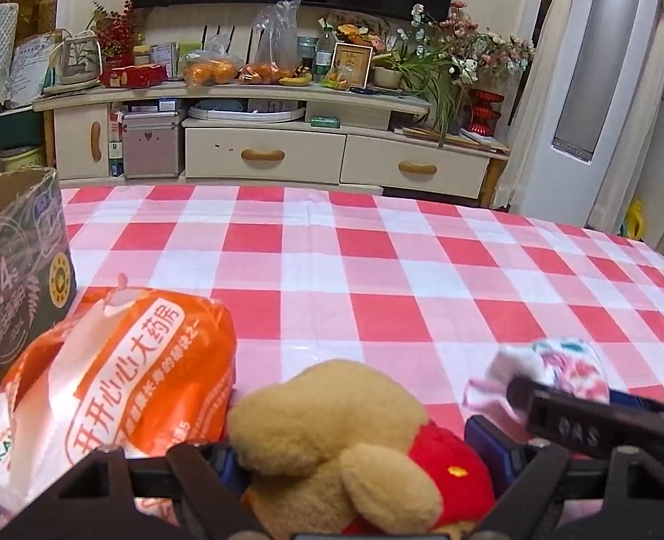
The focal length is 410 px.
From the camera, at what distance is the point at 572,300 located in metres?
0.337

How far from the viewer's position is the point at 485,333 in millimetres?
279

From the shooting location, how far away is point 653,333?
0.312 meters

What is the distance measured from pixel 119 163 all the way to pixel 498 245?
1255 millimetres

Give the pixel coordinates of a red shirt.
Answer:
[457,485]

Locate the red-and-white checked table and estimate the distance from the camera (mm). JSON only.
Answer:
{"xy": [372, 270], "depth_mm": 333}

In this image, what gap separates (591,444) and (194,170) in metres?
1.309

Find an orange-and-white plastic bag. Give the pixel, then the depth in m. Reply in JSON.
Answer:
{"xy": [109, 374], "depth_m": 0.126}

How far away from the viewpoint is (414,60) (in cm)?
128.4

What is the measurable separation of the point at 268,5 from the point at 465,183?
95.9 cm

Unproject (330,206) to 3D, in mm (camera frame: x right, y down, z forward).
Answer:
(-2, -66, 427)

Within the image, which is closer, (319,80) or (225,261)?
(225,261)

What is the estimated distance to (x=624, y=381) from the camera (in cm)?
24.9

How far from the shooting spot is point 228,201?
0.417 m

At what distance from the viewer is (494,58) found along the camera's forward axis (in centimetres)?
124.0

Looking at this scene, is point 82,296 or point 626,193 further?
point 626,193

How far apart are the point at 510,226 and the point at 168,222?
37.9 centimetres

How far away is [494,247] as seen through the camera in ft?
1.319

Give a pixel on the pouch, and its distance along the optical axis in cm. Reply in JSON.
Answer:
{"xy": [564, 367], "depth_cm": 19.9}

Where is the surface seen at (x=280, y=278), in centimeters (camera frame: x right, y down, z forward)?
(-3.9, 0.6, 30.8)
